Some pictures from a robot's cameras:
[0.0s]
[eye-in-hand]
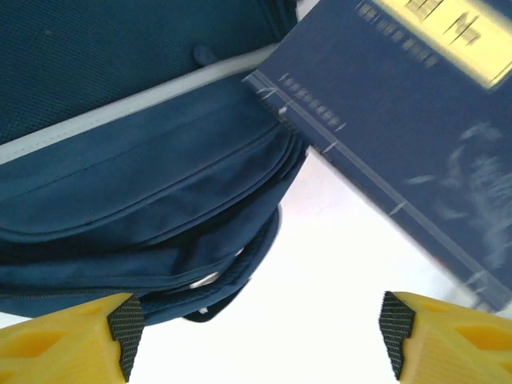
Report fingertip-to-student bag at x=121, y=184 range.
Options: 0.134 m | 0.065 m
0.134 m
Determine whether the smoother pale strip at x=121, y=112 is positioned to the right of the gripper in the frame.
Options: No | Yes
No
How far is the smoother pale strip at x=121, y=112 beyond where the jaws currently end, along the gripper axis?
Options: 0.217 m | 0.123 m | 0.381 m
0.123 m
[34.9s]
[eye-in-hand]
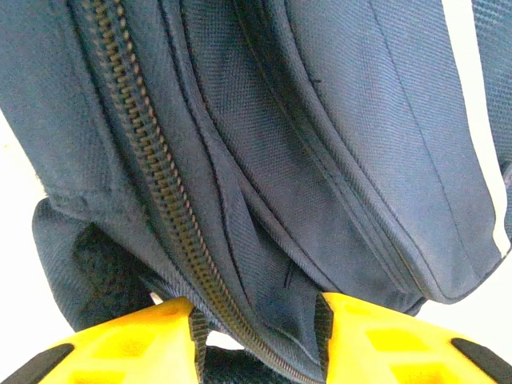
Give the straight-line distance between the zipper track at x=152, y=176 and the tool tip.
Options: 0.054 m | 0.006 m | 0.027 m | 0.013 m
0.054 m
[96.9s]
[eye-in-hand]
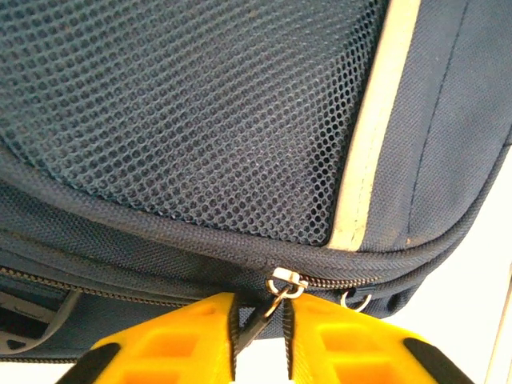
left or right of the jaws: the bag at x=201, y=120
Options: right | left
left
